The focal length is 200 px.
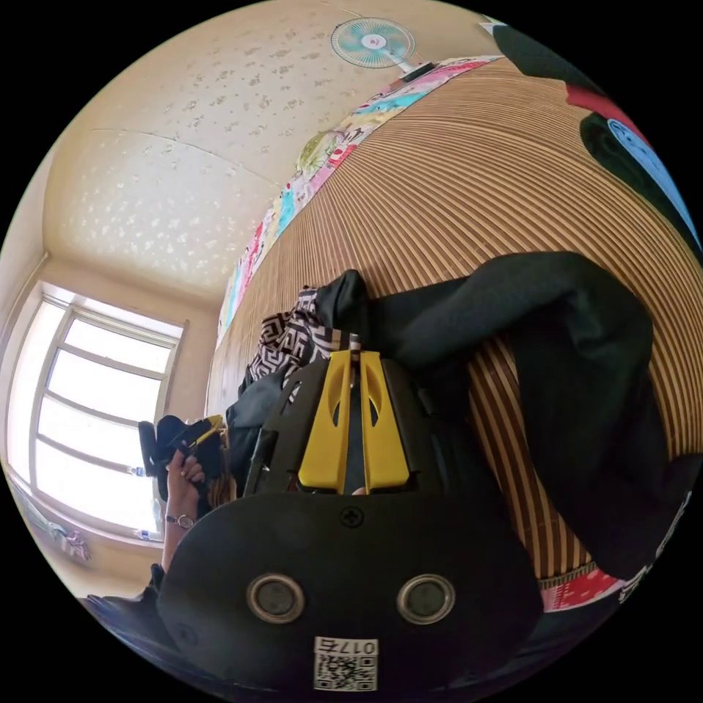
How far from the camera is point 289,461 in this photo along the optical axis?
62 millimetres

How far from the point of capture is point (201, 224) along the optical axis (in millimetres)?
1156

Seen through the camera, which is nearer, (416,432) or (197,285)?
(416,432)

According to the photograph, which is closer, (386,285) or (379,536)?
(379,536)

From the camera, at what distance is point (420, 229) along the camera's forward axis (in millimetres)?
201

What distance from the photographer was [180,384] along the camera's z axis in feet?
4.704

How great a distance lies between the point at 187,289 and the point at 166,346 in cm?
63.6

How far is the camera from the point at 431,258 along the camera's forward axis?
180 millimetres

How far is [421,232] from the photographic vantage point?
0.198 m

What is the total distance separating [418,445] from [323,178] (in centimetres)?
87.2

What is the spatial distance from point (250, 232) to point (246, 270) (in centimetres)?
50.7

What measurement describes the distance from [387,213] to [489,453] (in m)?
0.305

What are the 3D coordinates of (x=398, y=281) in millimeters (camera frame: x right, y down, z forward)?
(49, -73, 204)

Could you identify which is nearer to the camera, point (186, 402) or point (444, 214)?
point (444, 214)

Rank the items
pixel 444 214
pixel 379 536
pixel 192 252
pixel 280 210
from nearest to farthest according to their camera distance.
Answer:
pixel 379 536
pixel 444 214
pixel 280 210
pixel 192 252

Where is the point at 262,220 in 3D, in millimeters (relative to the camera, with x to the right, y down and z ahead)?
(-660, -974, 1271)

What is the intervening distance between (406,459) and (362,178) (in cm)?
50.4

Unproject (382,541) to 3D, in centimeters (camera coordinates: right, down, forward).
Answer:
(0.8, 4.6, 3.7)

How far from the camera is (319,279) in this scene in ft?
1.126

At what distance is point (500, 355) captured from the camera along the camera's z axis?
116 mm

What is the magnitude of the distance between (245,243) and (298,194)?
0.853m

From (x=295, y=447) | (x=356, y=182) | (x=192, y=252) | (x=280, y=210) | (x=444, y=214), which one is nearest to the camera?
(x=295, y=447)

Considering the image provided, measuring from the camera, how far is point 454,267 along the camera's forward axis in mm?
159
